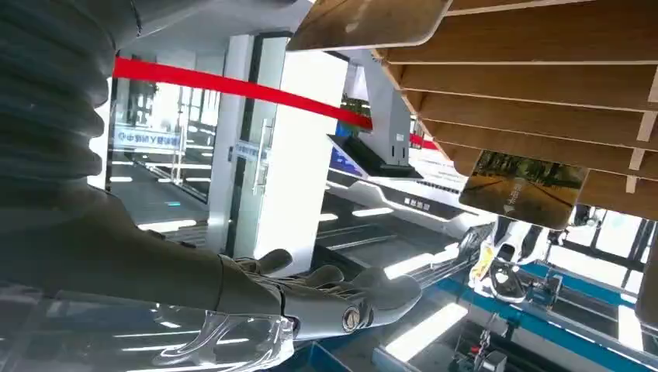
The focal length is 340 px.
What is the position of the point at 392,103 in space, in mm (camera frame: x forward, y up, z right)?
(1474, 376, 275)

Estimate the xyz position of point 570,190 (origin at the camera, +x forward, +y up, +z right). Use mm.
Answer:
(167, -1, 121)

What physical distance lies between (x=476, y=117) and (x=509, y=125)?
0.058 ft

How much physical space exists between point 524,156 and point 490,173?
2.0 cm

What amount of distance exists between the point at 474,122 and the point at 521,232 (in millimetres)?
1882

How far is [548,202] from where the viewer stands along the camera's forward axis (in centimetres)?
17.0

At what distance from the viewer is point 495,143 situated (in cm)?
19.2

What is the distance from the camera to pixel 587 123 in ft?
0.483

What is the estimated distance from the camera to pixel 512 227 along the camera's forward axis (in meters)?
1.791

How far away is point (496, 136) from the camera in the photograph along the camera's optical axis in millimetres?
192

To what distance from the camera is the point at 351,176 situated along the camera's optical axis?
9.601 meters

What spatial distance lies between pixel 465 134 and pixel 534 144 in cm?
3.7

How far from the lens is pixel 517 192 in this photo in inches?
7.11

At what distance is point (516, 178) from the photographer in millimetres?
184

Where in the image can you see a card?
(523, 190)
